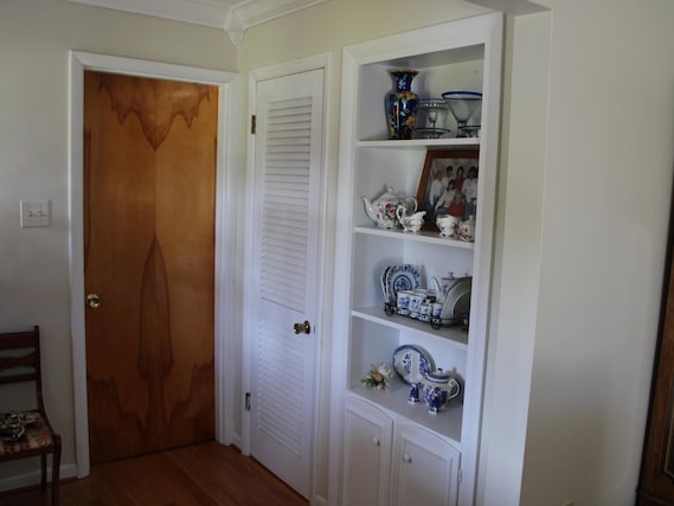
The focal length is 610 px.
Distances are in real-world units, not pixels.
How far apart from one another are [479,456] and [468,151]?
1111 millimetres

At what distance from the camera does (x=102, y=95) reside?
9.95 ft

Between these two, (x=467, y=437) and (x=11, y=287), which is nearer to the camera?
(x=467, y=437)

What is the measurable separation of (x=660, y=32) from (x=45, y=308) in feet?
9.06

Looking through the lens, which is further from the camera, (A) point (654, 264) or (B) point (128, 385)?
(B) point (128, 385)

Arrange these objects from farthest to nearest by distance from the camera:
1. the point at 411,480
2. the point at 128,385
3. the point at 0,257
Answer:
the point at 128,385 → the point at 0,257 → the point at 411,480

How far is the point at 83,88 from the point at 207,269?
111cm

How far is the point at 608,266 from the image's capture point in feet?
6.40

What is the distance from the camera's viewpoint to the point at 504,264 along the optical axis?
1.79 m

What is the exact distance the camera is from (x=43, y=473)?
2.76 meters

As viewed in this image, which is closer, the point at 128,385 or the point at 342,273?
the point at 342,273

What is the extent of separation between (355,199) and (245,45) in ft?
4.10

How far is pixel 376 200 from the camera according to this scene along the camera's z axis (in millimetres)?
2463

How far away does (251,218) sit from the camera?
10.4 feet

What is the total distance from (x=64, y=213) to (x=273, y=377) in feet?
4.14

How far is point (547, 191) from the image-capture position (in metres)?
1.67

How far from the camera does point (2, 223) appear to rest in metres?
2.73

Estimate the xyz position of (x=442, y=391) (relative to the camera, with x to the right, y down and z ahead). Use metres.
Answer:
(0.39, 0.51, 2.24)

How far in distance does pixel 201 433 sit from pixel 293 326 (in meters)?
1.07

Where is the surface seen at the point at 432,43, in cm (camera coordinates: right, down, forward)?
(33, -71, 206)

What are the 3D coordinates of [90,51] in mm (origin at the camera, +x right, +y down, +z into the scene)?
(-1137, -930, 2842)

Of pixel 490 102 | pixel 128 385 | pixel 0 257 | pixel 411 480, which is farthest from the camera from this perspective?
pixel 128 385

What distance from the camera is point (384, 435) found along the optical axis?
7.65 feet
